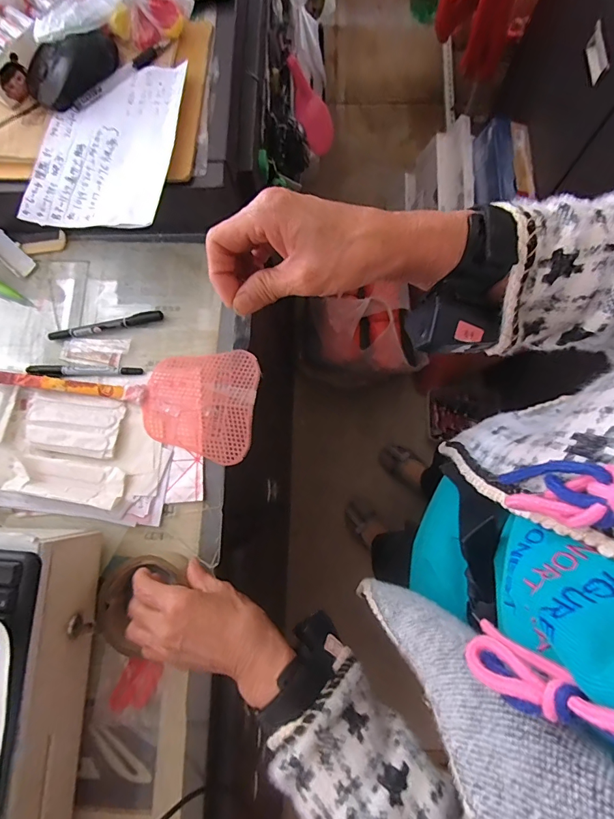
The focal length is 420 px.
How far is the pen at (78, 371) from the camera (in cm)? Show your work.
Opposite edges: (26, 371), (144, 371)
Actual span parallel to the image plane ~ 13.9 cm
Span in the image = 144 - 26 = 118 px
Distance = focal length * actual span / span in the image = 420 * 13.9 / 118 = 49.5 cm
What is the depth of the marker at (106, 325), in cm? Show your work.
Opposite edges: (49, 339), (163, 314)
Actual span parallel to the image plane ~ 14.0 cm
Span in the image = sqrt((163 - 49)**2 + (339 - 314)**2) = 117 px
Distance = focal length * actual span / span in the image = 420 * 14.0 / 117 = 50.3 cm
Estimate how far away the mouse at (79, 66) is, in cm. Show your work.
Opposite edges: (31, 97), (108, 35)
Actual span parallel to the image plane ~ 10.9 cm
Span in the image = sqrt((108 - 31)**2 + (97 - 35)**2) = 99 px
Distance = focal length * actual span / span in the image = 420 * 10.9 / 99 = 46.2 cm
